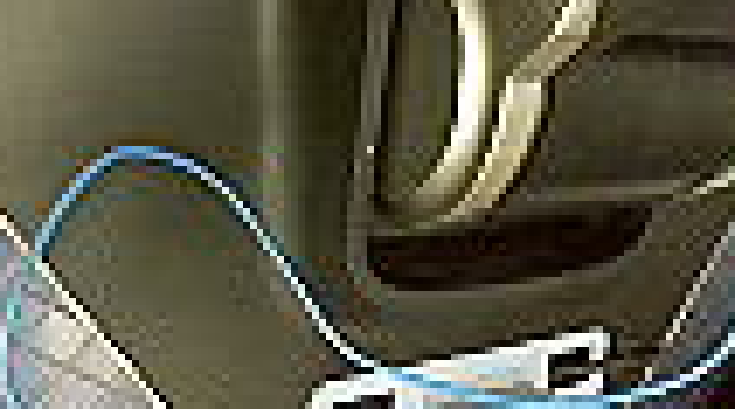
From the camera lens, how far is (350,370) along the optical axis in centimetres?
33.1

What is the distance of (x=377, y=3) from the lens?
10.09 inches

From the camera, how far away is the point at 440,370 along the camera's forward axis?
359 millimetres

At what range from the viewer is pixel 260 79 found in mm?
273

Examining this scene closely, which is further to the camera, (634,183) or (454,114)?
(634,183)

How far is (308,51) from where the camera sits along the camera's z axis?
0.893ft

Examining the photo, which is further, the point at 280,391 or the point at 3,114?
the point at 280,391

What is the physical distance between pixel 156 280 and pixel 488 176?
0.147 metres

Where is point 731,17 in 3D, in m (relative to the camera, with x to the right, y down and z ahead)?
(0.123, -0.063, 0.232)

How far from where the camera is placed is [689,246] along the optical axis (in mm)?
453

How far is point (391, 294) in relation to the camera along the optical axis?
0.990ft

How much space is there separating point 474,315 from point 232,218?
16.1 cm

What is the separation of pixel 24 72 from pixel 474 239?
26.3 cm

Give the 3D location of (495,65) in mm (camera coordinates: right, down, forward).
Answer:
(44, -48, 228)

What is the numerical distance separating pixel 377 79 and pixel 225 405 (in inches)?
6.71

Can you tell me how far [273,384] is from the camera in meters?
0.308

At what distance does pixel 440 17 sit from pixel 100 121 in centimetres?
13.8

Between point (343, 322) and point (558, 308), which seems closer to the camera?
point (343, 322)

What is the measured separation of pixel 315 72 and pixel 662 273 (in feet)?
0.986

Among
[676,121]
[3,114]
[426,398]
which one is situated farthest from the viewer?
[426,398]

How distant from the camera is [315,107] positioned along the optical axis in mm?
277

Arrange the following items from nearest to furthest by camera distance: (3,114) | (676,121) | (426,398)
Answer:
(3,114) < (676,121) < (426,398)

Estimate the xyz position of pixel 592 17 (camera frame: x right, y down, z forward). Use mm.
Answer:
(70, -59, 211)
